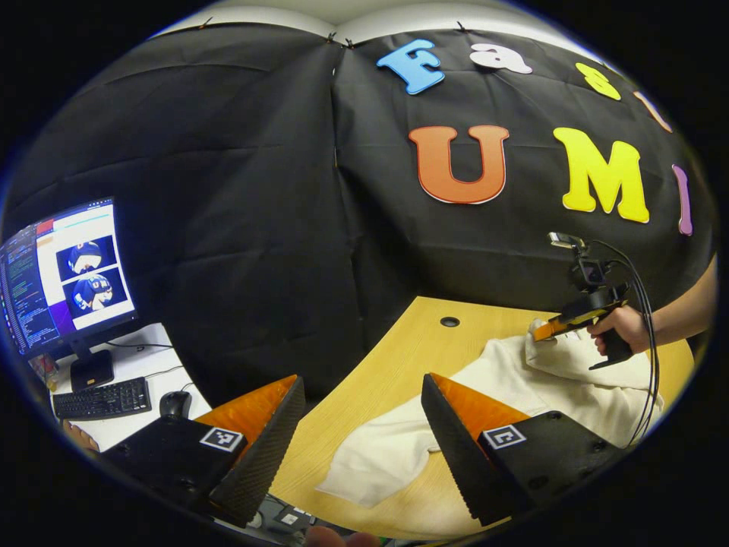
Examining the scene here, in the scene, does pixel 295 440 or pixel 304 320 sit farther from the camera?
pixel 304 320

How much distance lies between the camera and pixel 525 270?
0.631 metres

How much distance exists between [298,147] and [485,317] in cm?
80.6

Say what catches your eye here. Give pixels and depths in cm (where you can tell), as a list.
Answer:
- white desk (140, 357)
- black mouse (175, 404)
- lit monitor (66, 275)
- black keyboard (102, 398)
- sweatshirt (550, 380): 29.6 cm

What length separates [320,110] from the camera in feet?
2.144

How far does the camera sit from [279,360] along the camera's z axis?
751mm

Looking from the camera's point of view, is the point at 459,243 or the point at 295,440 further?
the point at 459,243

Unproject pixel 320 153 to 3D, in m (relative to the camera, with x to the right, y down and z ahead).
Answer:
(-0.146, -0.449, 0.699)

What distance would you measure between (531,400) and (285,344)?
725 millimetres

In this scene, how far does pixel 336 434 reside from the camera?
0.933 ft

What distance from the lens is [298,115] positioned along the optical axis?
617mm

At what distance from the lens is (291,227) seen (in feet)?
2.304

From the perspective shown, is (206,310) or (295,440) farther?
(206,310)

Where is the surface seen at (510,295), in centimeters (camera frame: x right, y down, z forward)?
(47.1, 8.0, 67.9)

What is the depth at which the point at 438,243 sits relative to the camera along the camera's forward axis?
0.753m

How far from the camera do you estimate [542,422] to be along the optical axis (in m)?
0.059

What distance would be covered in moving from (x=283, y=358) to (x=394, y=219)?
25.78 inches

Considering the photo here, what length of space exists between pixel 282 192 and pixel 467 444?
0.749 meters
